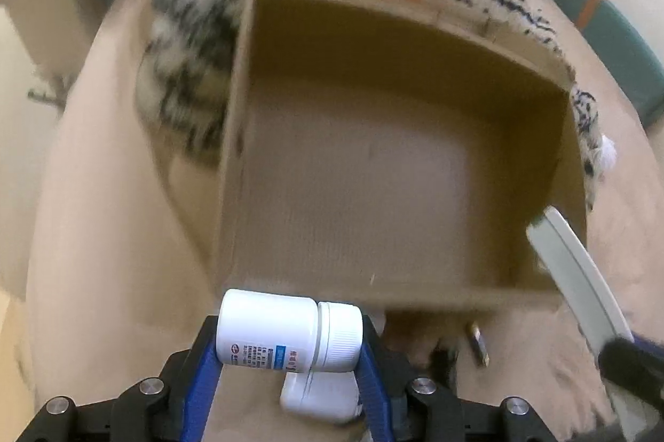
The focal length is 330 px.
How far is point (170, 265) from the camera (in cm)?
23.9
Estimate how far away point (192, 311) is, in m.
0.230
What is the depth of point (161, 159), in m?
0.265
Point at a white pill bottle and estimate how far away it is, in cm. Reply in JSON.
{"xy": [262, 330], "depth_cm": 9.6}
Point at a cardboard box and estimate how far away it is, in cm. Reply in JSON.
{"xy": [398, 135], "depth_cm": 27.7}
